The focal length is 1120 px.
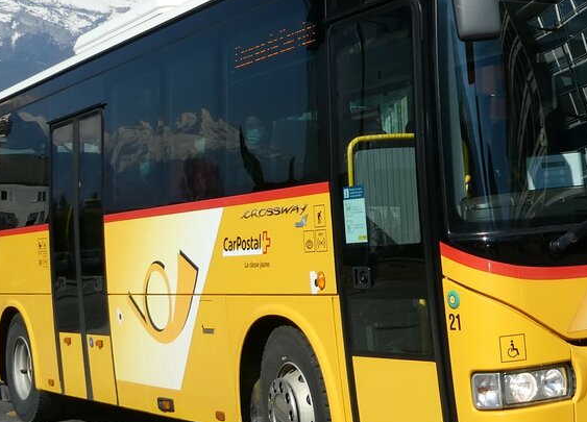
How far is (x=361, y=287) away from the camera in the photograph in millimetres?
6276

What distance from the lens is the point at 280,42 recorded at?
7.22 meters

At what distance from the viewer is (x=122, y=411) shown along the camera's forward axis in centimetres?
1266

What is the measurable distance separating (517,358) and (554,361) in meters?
0.21

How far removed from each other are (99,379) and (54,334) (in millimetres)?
1133

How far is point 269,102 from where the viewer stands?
23.9 feet

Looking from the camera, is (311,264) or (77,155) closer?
(311,264)

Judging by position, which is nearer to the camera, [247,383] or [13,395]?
[247,383]

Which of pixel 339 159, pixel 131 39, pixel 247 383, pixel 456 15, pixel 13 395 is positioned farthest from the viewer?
pixel 13 395

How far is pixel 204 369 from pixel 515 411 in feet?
10.7

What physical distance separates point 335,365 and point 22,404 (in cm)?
638

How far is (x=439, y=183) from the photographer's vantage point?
5.66 m

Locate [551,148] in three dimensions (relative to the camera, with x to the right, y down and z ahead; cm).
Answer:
(130, -31, 559)

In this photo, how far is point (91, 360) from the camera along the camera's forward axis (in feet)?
33.3

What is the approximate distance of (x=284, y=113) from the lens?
23.2 feet

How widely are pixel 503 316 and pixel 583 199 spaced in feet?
2.48

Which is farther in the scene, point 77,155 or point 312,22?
point 77,155

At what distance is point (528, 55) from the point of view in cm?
570

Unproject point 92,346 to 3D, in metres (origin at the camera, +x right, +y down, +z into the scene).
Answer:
(-1.79, 1.20, 10.11)

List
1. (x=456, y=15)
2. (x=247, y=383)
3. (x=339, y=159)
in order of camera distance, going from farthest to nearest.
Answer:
(x=247, y=383) → (x=339, y=159) → (x=456, y=15)

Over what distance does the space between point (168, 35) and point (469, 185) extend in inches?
159

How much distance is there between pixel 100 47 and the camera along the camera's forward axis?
10.2m

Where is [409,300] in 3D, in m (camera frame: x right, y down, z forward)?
(0.61, 0.47, 5.91)
